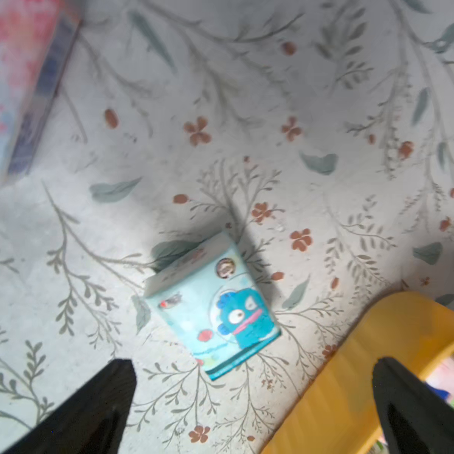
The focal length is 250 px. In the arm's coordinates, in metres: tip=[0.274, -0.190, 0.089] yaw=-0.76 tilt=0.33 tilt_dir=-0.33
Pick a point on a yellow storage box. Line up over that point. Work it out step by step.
Yellow storage box: pixel (397, 315)
Going straight down, the gripper lands at: (222, 295)
Offset right in the image ≈ 0.128 m
Offset up in the image ≈ -0.040 m
Image right, in the arm's axes = (cos(yaw), sin(yaw)) = (cos(-0.76), sin(-0.76)) = (0.725, -0.689)
Image up, in the arm's axes = (-sin(yaw), cos(yaw)) = (0.689, 0.725)
Move = offset right * image right + offset up * image up = 0.128 * (0.725, -0.689) + (-0.040) * (0.689, 0.725) = (0.065, -0.117) m
Goal = tip + move = (0.274, -0.190) + (0.065, -0.117) = (0.339, -0.307) m
Length of the move = sqrt(0.065^2 + (-0.117)^2) = 0.134 m
Lined up before moving (within 0.02 m)? 0.134 >= 0.02, so no
